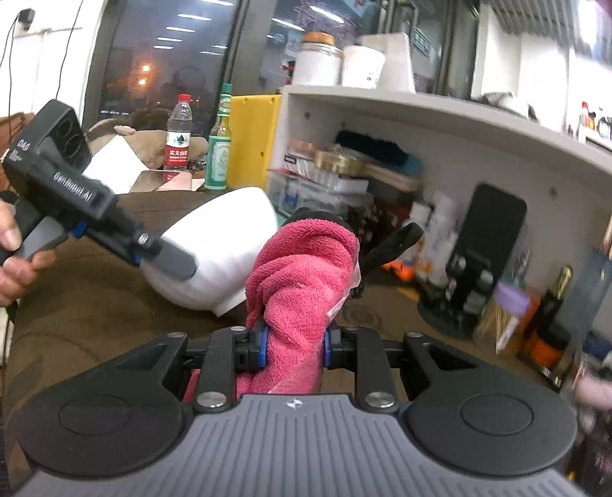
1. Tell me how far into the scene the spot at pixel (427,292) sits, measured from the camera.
34.9 centimeters.
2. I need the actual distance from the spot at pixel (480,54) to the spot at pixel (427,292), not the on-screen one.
292.7 centimeters.
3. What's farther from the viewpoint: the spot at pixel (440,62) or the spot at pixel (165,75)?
The spot at pixel (440,62).
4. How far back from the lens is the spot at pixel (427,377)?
6.3 centimeters.
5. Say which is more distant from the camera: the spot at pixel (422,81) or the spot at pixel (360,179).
The spot at pixel (422,81).
